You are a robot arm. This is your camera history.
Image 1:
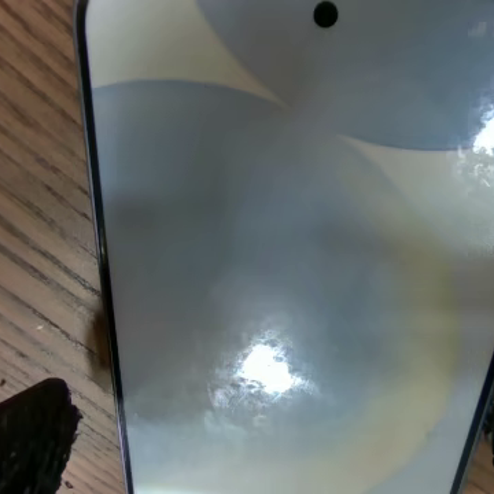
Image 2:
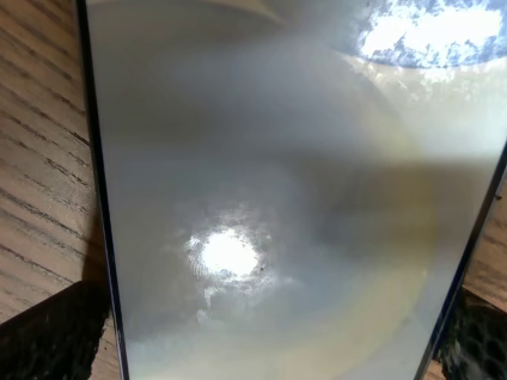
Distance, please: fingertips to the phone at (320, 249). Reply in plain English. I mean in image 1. Straight-line range from the fingertips to the phone at (320, 249): 0.039 m.
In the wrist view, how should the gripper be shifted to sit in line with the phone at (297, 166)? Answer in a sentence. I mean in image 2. The alignment correction needed for the phone at (297, 166) in the end effector's frame is 0.006 m to the right and 0.037 m up.
